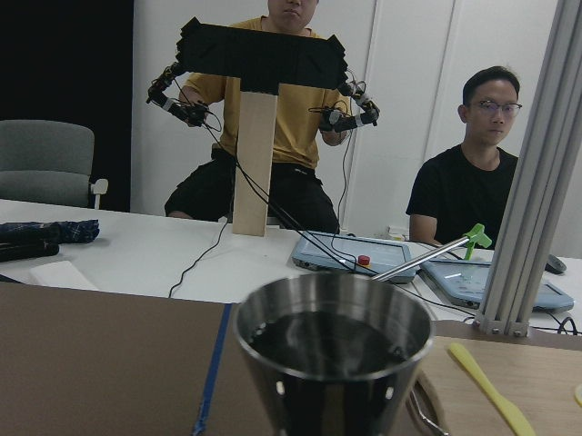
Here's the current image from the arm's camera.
1. How far does pixel (x=209, y=299) sit from pixel (x=252, y=141)? [cm] Reply in plain English.
approx 48.7 cm
2. Check whether the distance from the camera to pixel (x=265, y=232) is below 62 cm. Return a boolean.
false
3. Given 370 cm, is pixel (x=51, y=38) nearer the camera than that? Return a boolean.
true
